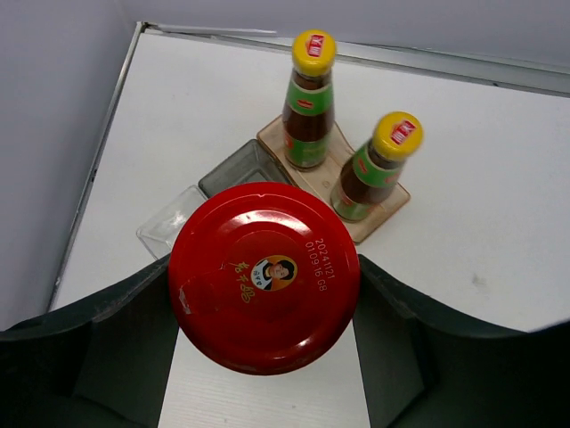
how much behind the squat red-lidded jar @ column 264, row 276 is the spot at column 385, row 268 -> 29.0 cm
How far into the scene is the stepped rack @ column 174, row 223, counting from the camera? -> 39.9 cm
Say the depth of the spot at column 482, row 190. -> 42.2 cm
